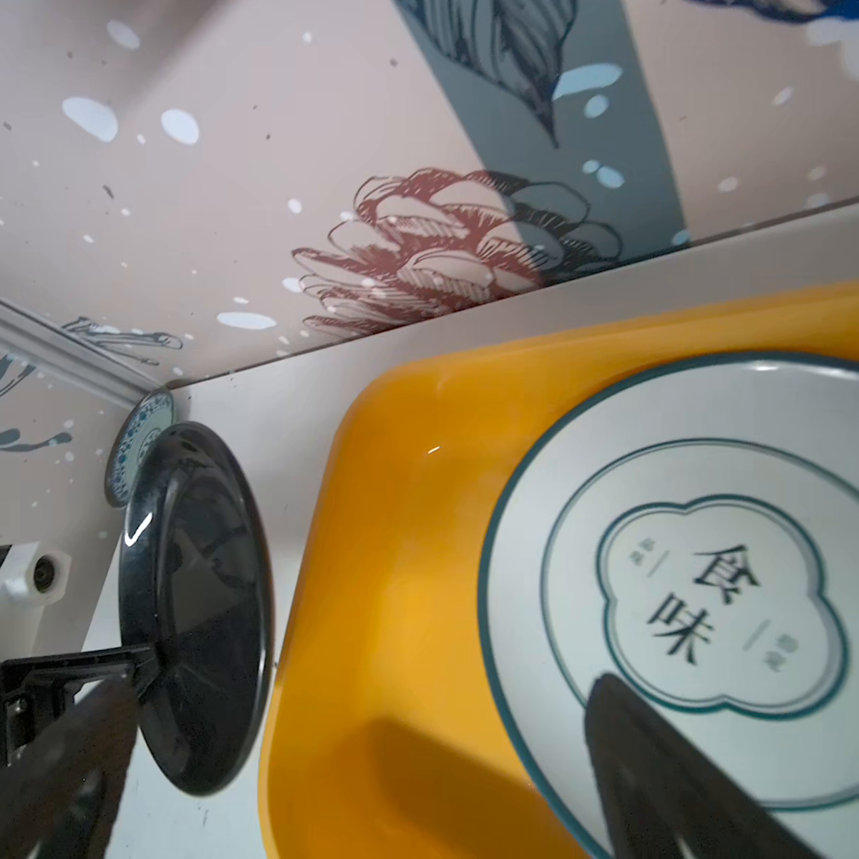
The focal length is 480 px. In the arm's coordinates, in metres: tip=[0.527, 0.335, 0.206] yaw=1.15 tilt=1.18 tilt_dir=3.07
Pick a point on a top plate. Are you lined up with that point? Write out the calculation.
Top plate: pixel (754, 580)
Going straight down, the gripper lands at: (596, 726)
Gap right in the image ≈ 0.068 m
Gap up in the image ≈ 0.041 m
Image right, in the arm's axes = (cos(yaw), sin(yaw)) = (cos(1.15), sin(1.15)) = (0.408, 0.913)
Image up, in the arm's axes = (-sin(yaw), cos(yaw)) = (-0.913, 0.408)
Move = gap right × image right + gap up × image up = 0.068 × (0.408, 0.913) + 0.041 × (-0.913, 0.408) = (-0.010, 0.079) m
Goal = tip + move = (0.527, 0.335) + (-0.010, 0.079) = (0.517, 0.414) m
Distance to move = √((-0.010)² + 0.079²) = 0.080 m
Lined up (within 0.02 m)? 0.080 ≥ 0.02, so no
